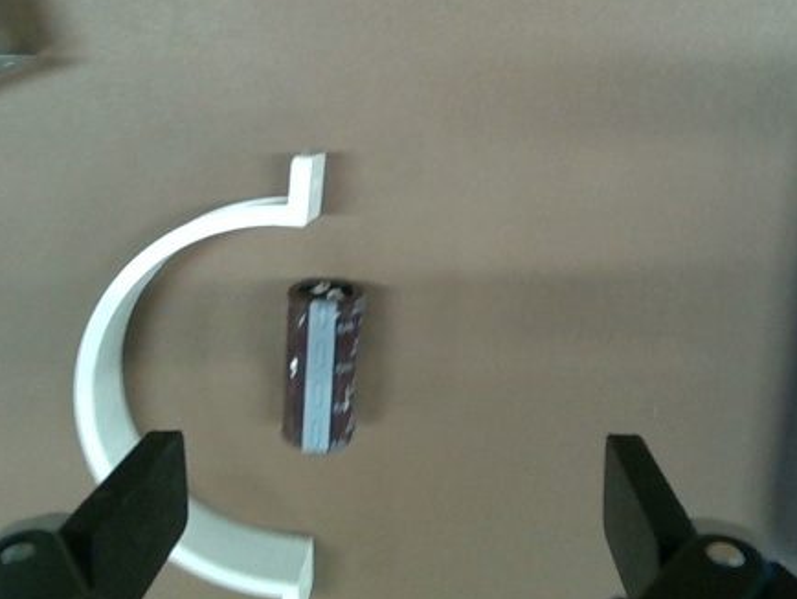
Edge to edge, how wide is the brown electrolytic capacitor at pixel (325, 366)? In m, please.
0.027 metres
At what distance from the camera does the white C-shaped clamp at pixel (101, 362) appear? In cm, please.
27.9 centimetres
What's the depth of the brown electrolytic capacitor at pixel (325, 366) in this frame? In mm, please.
266 millimetres
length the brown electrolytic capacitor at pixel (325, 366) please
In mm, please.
66 millimetres
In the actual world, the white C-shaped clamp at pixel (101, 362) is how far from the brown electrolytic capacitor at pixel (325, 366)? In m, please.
0.091 metres
